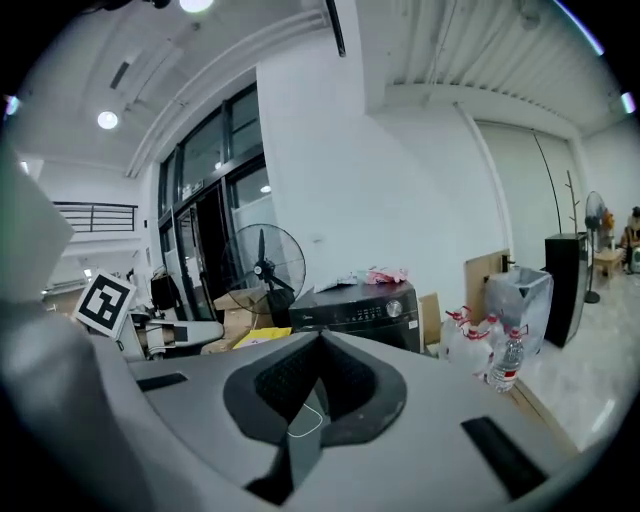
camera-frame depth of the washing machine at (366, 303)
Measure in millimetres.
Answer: 586 mm
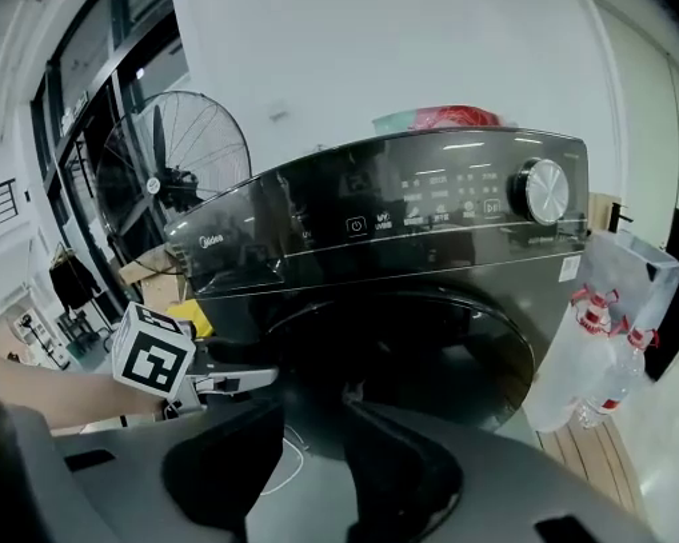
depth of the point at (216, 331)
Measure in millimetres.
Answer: 315 mm
